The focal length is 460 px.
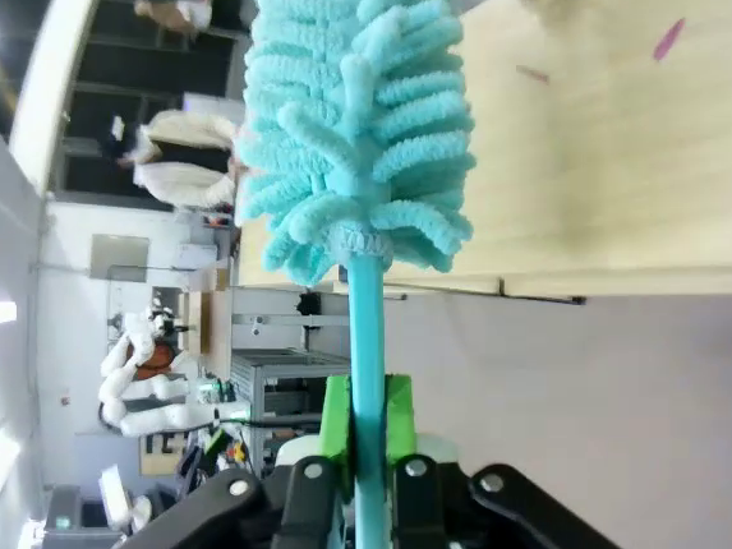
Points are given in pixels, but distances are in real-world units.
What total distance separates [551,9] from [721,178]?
0.15 meters

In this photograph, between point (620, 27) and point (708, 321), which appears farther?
point (708, 321)

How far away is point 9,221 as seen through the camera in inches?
145.35

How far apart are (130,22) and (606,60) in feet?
21.57

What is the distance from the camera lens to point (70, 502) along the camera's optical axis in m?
4.42

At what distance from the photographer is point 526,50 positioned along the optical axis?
0.818ft

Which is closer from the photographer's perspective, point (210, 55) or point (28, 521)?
point (28, 521)

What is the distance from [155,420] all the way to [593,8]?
7.511ft

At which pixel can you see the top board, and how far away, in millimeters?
(618,160), 199 millimeters

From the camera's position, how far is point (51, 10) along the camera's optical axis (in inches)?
160.02

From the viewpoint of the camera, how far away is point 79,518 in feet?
13.81

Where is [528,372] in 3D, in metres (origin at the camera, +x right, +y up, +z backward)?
(0.241, -0.144, -0.645)

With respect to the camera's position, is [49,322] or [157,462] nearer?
[157,462]

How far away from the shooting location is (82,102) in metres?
4.78

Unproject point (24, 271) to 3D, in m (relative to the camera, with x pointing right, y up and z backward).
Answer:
(-3.903, 0.055, -4.258)

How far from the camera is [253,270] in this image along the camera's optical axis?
26.96 inches

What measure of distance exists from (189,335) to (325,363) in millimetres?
791

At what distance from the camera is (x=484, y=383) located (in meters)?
0.72

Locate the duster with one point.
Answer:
(350,121)
